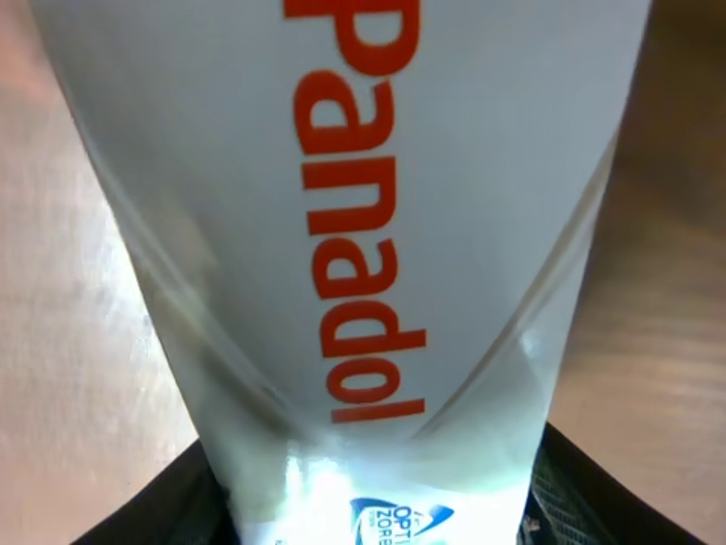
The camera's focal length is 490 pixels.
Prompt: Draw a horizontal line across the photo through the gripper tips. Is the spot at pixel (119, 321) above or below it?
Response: Above.

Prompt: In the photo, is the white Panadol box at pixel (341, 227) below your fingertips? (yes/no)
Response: No.

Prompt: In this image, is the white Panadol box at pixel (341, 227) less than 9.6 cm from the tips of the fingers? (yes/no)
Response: Yes.

